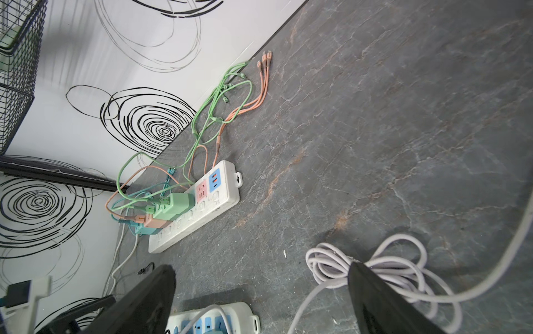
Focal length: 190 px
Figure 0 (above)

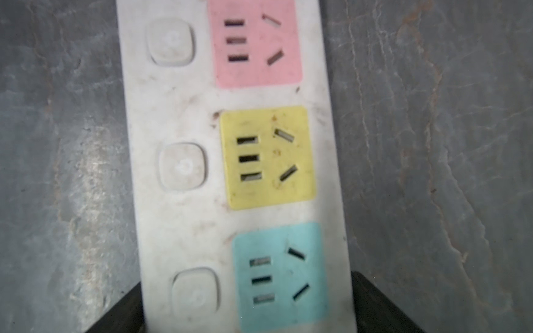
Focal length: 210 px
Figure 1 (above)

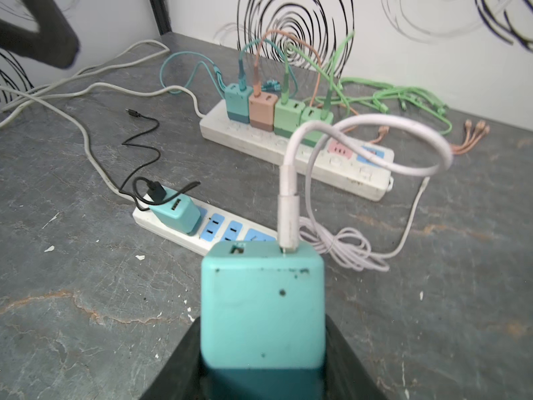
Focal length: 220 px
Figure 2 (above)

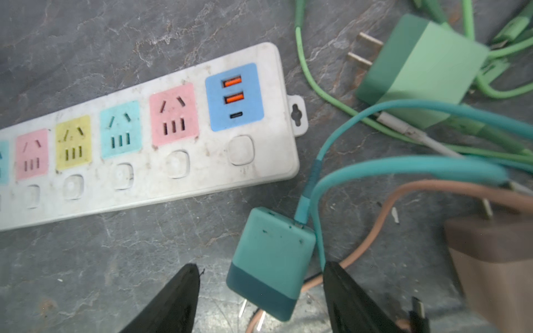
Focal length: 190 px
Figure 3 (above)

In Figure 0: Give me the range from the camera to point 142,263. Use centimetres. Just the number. 52.8
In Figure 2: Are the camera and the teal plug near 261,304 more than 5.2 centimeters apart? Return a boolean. True
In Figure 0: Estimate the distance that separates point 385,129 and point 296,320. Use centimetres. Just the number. 22.7
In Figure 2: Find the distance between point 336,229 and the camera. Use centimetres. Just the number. 29.1
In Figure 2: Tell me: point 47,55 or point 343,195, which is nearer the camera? point 47,55
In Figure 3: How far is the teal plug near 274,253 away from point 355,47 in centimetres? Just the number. 13.8
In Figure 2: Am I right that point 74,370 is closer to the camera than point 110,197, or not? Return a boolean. True
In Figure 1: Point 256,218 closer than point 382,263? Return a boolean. True
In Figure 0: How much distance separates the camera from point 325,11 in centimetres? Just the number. 31.4
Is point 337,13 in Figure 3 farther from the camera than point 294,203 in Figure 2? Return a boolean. True
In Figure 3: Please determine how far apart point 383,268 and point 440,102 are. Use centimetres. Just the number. 9.2
